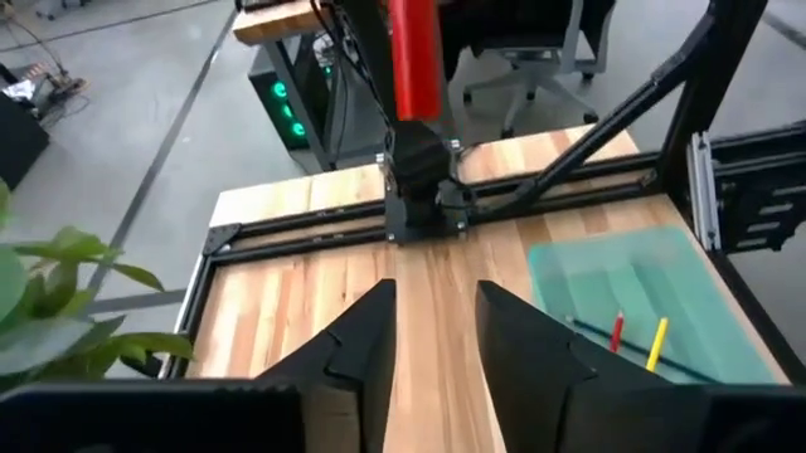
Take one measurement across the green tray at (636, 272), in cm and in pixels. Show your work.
Physical size ~ 14.8 cm
Edge pixels: (641, 344), (684, 231)
Size in the image = sqrt((684 - 641)**2 + (344 - 231)**2) = 121 px
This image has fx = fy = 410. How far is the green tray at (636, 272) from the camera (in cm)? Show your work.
Depth = focal length * physical size / size in the image = 410 * 14.8 / 121 = 50.1 cm
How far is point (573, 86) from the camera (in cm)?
218.1
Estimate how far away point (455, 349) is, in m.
0.520
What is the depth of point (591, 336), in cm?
49.3
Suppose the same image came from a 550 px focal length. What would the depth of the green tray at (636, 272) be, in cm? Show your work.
Depth = focal length * physical size / size in the image = 550 * 14.8 / 121 = 67.3 cm
